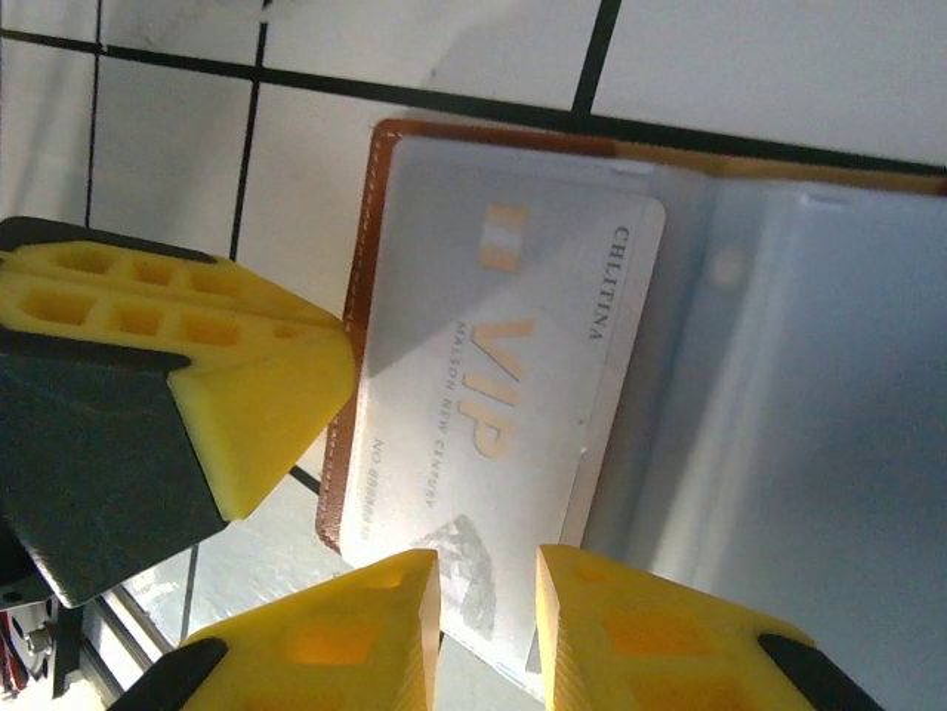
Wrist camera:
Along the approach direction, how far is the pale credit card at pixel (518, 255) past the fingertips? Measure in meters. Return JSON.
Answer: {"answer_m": 0.027}
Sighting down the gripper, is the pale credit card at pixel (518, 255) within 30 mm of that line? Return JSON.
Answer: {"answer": false}
